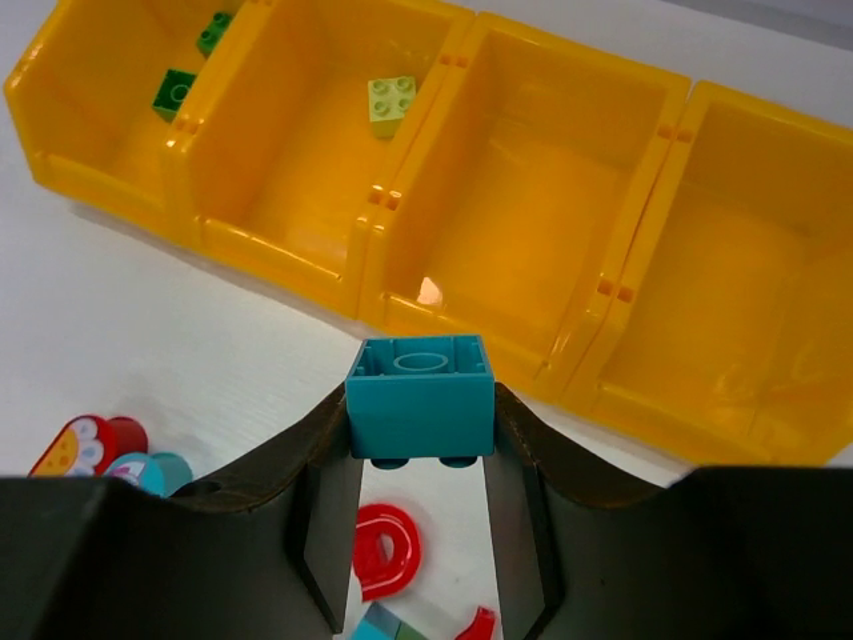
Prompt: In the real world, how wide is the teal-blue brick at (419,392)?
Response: About 3.2 cm.

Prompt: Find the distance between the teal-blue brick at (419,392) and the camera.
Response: About 11.4 cm.

